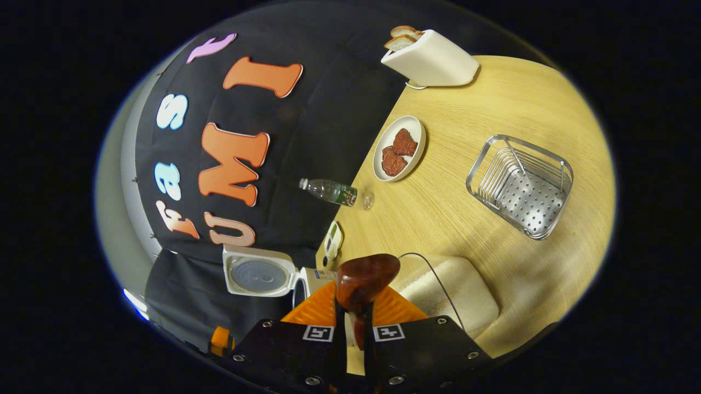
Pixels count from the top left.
far object point (407,146) vs point (496,242): point (407,146)
depth of point (272,114): 51.1 centimetres
distance from camera to point (435,179): 31.7 centimetres
point (335,198) depth from viewpoint: 47.9 centimetres
